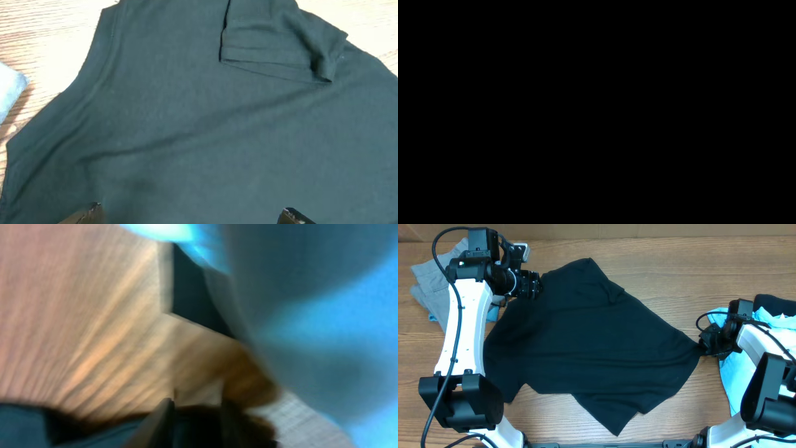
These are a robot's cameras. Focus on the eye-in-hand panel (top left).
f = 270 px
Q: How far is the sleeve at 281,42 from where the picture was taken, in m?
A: Looks like 0.340 metres.
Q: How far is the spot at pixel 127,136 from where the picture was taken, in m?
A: Looks like 0.285 metres.
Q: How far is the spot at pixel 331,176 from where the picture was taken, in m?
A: Looks like 0.344 metres.
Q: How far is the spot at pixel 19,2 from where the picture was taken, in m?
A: Looks like 0.269 metres.
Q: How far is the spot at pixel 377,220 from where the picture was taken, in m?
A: Looks like 0.358 metres.
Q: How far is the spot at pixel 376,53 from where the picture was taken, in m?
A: Looks like 0.379 metres.
